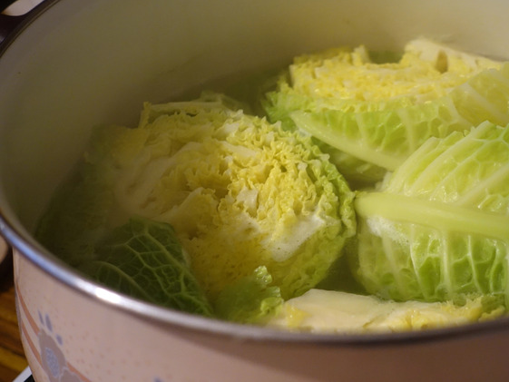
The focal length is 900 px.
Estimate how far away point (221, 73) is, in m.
0.475
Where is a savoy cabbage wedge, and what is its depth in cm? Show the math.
Pixel: (211, 194)
Endpoints: (70, 183), (353, 213)
Size in pixels = sqrt((353 - 70)**2 + (213 - 183)**2) = 285 px
Real size ~ 12.0 cm
Distance from the camera = focal length * real size / size in pixels = 900 * 12.0 / 285 = 37.9 cm
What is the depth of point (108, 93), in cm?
42.1
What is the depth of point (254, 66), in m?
0.482
